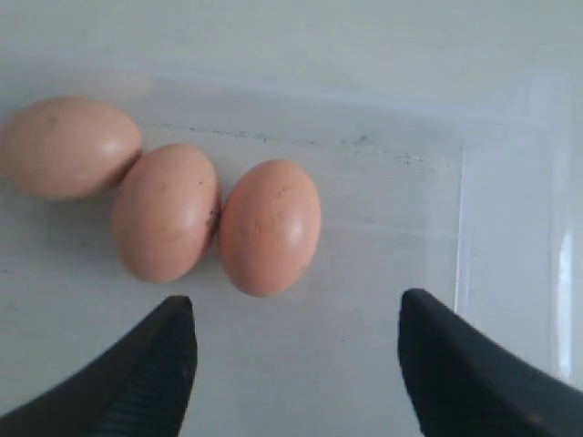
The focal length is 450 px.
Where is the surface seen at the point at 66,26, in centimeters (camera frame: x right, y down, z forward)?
(-11.2, -8.7, 22.6)

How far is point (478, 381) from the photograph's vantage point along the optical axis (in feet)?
0.25

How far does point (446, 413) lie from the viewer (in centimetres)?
9.0

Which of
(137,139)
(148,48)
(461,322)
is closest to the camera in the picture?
(461,322)

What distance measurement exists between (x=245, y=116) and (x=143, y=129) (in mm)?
51

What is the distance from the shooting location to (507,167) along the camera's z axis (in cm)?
24.3

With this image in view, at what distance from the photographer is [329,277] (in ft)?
0.73

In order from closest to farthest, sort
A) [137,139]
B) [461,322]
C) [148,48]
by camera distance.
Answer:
[461,322]
[137,139]
[148,48]

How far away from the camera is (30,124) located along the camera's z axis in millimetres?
172

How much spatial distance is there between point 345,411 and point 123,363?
0.518 ft

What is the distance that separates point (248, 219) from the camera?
173 mm

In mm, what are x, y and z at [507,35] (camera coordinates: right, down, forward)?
(123, -94, 256)

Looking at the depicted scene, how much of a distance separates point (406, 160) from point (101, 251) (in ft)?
0.52

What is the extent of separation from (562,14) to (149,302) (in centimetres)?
27.8

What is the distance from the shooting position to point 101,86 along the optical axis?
0.22 m

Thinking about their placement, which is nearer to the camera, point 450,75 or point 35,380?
point 35,380

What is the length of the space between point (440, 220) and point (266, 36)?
132 millimetres

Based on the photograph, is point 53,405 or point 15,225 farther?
point 15,225

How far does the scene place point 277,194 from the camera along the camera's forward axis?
0.577ft

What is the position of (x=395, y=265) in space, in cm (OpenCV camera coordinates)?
(5.3, 3.2, 22.6)

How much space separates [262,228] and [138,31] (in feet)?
0.43

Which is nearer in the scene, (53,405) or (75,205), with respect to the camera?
(53,405)

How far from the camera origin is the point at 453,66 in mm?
248
